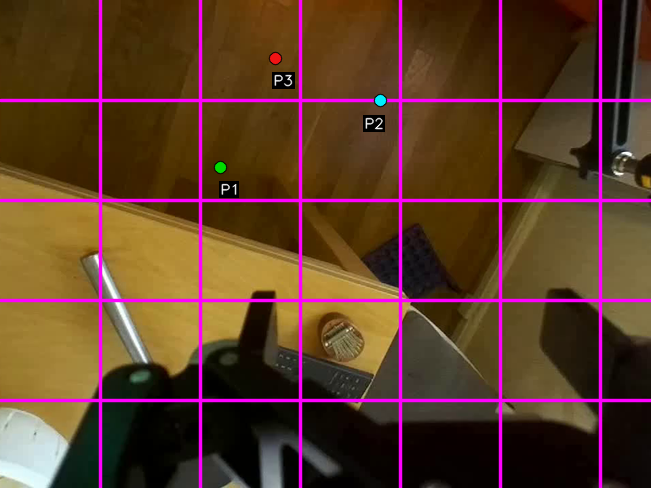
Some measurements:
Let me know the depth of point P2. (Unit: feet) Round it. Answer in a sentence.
Point P2 is at a depth of 4 feet.

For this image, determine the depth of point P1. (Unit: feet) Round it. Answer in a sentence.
The distance from the camera to point P1 comes out to 4 feet.

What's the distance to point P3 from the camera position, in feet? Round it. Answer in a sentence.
Judging by eye, point P3 is 4 feet from the camera.

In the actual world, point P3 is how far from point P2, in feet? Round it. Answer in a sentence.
Taking depth into account, point P3 and point P2 are 1 foot apart.

